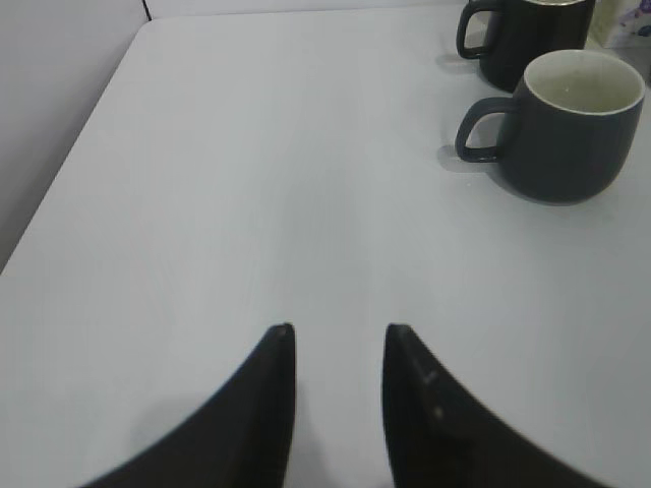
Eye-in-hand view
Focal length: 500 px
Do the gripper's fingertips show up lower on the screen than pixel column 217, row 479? no
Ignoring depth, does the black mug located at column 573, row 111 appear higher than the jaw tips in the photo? yes
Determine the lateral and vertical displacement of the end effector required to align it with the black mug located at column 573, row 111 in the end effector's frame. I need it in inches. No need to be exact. right: 6 inches; up: 1 inch
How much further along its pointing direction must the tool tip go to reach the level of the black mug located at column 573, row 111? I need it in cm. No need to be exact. about 23 centimetres
